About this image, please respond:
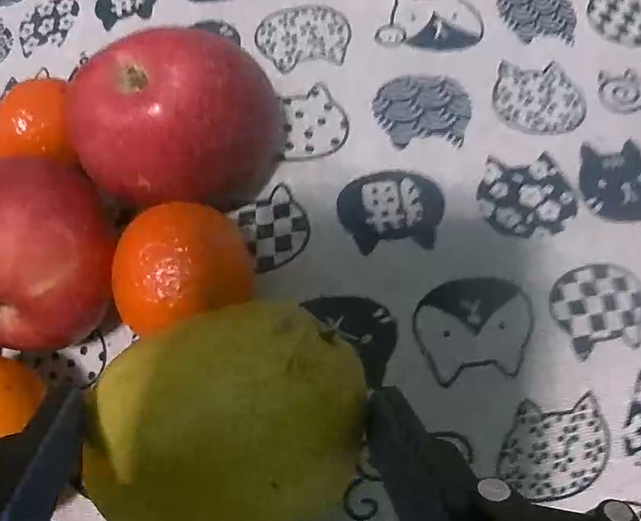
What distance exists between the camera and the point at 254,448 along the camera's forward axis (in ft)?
0.319

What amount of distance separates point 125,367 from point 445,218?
0.120 m

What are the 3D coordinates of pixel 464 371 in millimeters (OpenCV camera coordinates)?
(50, 36, 151)

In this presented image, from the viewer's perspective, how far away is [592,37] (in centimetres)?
17.7

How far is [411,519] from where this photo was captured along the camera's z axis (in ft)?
0.277

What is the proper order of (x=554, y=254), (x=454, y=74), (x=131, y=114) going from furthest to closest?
1. (x=454, y=74)
2. (x=554, y=254)
3. (x=131, y=114)

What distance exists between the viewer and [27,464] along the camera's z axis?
0.070 meters

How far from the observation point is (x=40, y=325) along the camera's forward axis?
0.427ft

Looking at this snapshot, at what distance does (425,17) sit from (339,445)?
180mm

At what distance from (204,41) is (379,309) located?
0.106m

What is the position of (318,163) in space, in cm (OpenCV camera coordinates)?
(0.0, -3.7, 18.1)

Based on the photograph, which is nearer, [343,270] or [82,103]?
[82,103]

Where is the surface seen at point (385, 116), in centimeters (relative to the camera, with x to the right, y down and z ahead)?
(2.8, -5.7, 18.4)

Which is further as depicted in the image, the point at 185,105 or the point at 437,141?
the point at 437,141

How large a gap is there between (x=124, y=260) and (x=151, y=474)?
66mm

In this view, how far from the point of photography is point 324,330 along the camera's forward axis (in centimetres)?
11.8

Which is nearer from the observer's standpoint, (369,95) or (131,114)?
(131,114)

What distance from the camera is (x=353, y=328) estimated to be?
16.1cm

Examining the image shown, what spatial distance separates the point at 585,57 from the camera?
17.7cm

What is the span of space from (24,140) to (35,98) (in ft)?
0.059

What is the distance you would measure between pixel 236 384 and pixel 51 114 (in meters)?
0.131

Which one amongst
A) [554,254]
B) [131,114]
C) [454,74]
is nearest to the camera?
[131,114]

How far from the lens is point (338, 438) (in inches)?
4.24
